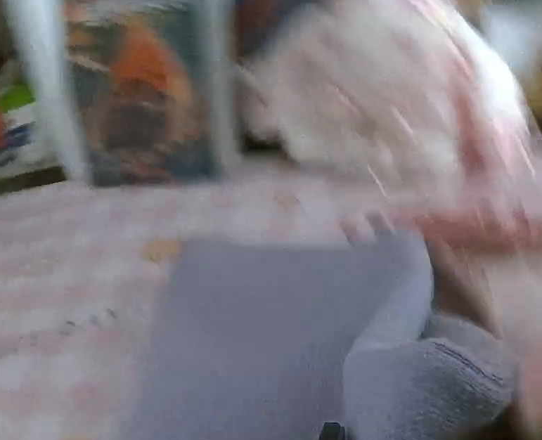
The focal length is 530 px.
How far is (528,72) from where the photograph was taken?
1.591ft

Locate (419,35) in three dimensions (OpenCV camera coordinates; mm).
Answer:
(106, -143, 372)

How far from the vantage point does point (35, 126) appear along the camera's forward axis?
24.10 inches

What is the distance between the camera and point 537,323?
273 mm

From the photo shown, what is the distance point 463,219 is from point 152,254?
0.241 metres

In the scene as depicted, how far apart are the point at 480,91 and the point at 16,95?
54.5cm

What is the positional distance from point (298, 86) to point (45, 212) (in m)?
0.291

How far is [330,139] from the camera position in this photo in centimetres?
43.9

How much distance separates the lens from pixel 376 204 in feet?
1.343

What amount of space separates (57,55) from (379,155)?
34.2 centimetres

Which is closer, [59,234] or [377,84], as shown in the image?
[377,84]

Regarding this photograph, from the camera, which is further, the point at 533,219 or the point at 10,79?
the point at 10,79

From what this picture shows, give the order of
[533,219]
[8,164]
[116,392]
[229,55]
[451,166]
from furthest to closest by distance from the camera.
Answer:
[8,164] > [229,55] > [451,166] > [533,219] > [116,392]

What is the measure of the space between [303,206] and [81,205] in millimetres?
238

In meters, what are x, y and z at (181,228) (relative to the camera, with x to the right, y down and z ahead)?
(-0.075, 0.006, 0.436)

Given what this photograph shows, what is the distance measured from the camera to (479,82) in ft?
1.234

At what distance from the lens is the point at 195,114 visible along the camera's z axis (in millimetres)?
458

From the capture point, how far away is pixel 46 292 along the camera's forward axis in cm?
40.1

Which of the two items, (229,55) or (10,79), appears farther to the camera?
(10,79)

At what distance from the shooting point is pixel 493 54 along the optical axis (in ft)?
1.247

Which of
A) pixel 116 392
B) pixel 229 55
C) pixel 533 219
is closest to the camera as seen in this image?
pixel 116 392

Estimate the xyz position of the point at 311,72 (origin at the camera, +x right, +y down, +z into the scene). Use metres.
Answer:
(0.031, -0.125, 0.432)

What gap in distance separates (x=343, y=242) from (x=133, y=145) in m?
0.240
